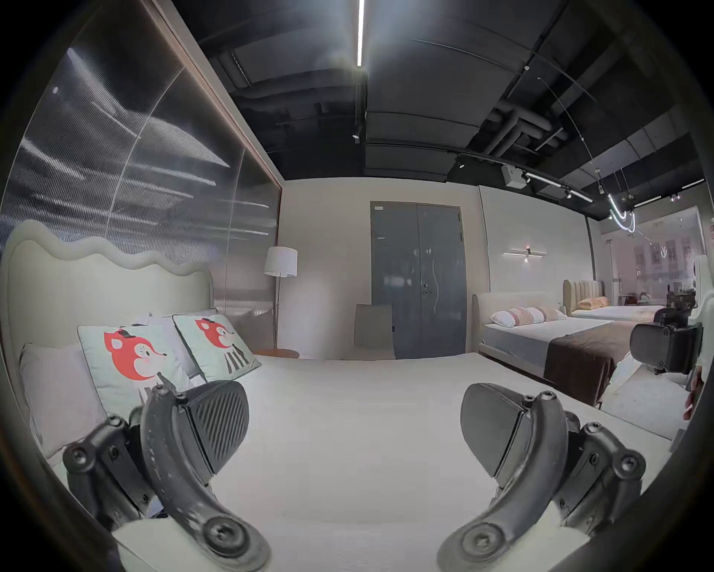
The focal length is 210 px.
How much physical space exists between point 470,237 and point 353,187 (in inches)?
78.23

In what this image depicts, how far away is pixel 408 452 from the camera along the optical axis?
439mm

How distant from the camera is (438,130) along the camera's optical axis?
73.90 inches

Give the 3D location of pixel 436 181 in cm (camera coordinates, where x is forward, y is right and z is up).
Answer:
(301.2, 127.1, 169.0)

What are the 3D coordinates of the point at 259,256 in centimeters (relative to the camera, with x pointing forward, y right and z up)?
(241.1, -120.4, 36.3)

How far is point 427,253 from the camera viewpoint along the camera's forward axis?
9.695 ft

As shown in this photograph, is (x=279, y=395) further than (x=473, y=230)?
No

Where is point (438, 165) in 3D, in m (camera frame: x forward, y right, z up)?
(2.609, 1.169, 1.733)

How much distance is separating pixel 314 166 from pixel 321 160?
153 millimetres

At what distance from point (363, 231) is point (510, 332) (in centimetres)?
234.1

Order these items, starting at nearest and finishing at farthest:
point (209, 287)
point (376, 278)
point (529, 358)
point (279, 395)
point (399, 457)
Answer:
point (399, 457) < point (279, 395) < point (209, 287) < point (529, 358) < point (376, 278)

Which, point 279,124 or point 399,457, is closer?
point 399,457

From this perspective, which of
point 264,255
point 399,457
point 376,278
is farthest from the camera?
point 376,278

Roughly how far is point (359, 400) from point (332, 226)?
2.58 meters

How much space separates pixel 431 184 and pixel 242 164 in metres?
2.73

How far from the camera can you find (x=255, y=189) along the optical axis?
2.20 metres

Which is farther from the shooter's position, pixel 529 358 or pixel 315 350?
pixel 315 350

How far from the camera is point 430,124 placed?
179.9 centimetres

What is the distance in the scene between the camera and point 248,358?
101.8 cm

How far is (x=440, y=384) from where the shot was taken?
0.88 metres

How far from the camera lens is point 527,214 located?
297.9cm

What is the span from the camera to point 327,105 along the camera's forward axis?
2394 millimetres

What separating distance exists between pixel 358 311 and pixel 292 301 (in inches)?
46.32
